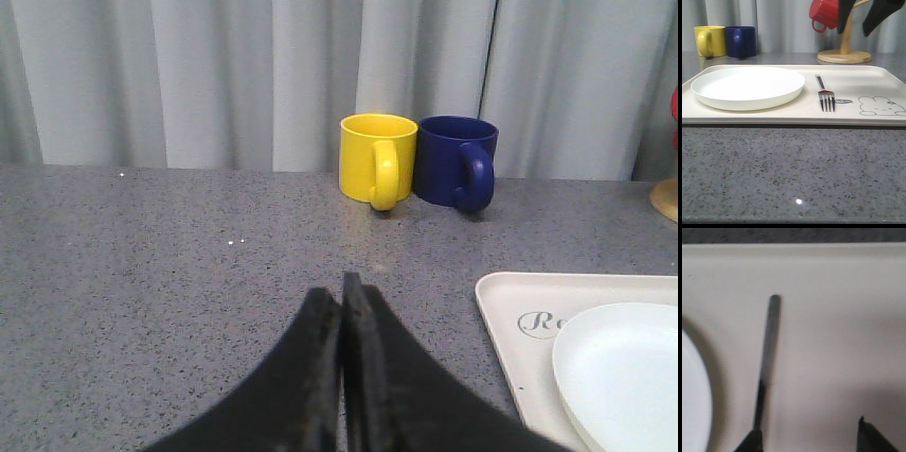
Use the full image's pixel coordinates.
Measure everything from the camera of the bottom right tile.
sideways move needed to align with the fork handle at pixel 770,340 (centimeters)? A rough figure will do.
3 cm to the left
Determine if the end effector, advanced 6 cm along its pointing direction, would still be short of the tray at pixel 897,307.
Yes
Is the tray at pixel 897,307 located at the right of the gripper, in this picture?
Yes
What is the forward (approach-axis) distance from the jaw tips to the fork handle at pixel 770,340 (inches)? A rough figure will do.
5 in
